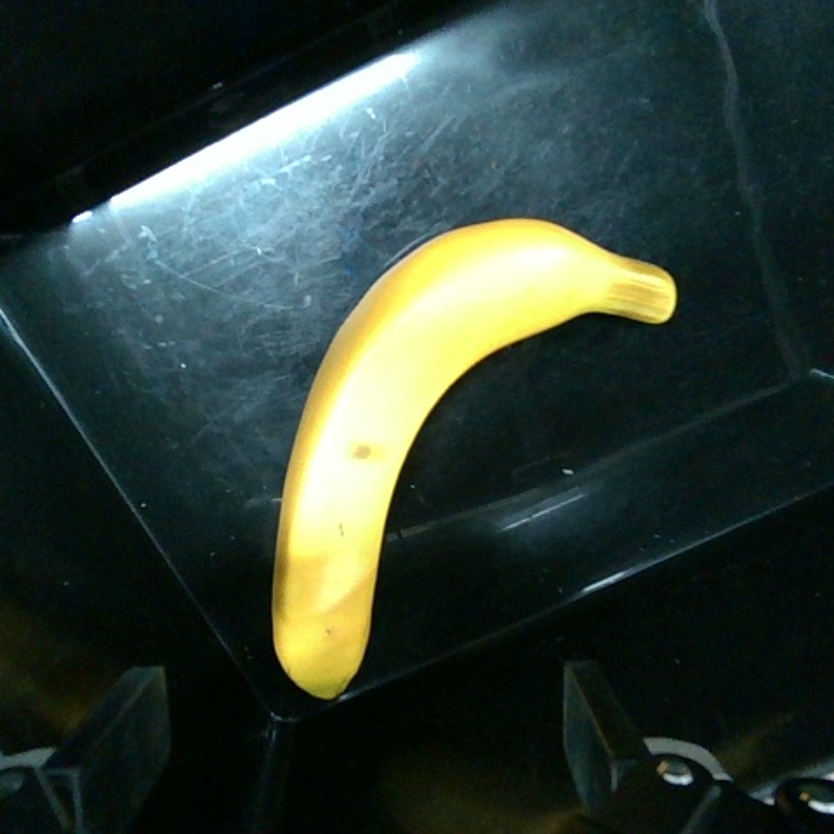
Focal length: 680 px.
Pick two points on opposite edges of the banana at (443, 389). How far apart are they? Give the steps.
Real size ≈ 14.8 cm
Endpoints: (273, 585), (577, 237)
Size in the image = √((577 − 273)² + (585 − 237)²) = 462 px
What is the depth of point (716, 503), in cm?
26.1
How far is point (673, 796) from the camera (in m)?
0.098
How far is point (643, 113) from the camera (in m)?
0.216
